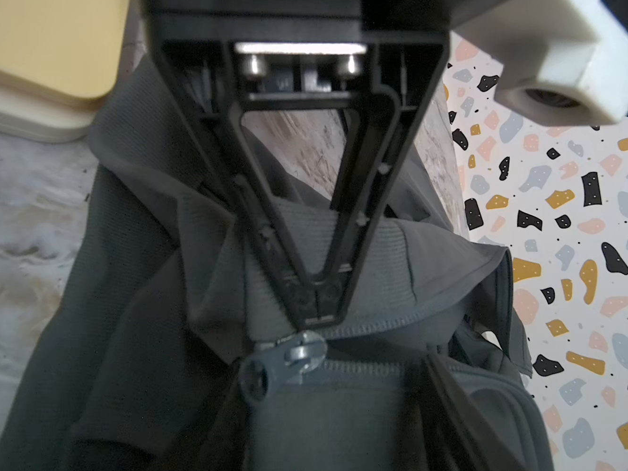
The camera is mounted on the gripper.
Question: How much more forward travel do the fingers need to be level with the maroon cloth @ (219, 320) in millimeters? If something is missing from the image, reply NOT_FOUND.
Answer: NOT_FOUND

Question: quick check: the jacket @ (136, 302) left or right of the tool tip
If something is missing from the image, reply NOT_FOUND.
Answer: Left.

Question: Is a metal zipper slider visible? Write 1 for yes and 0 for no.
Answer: 1

